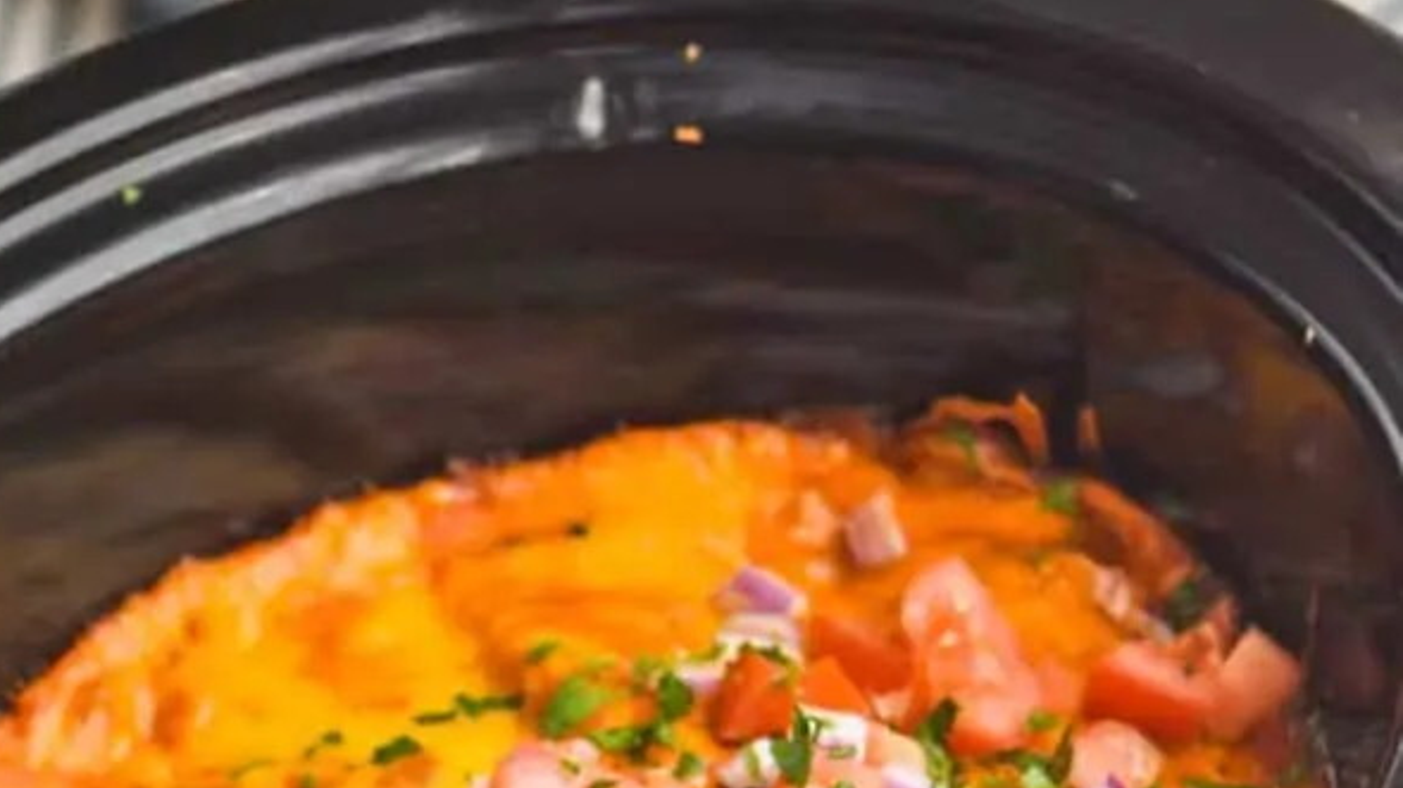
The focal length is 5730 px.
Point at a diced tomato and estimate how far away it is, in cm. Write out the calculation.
Pixel: (968, 658)
Edge pixels: (930, 563), (1001, 746)
Span in pixels = sqrt((1001 - 930)^2 + (746 - 563)^2) = 196 px
Actual span: about 3.0 cm
Depth = focal length * actual span / span in pixels = 5730 * 3.0 / 196 = 87.7 cm
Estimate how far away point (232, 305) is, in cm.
88.9
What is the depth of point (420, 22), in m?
0.881
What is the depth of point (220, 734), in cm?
89.0
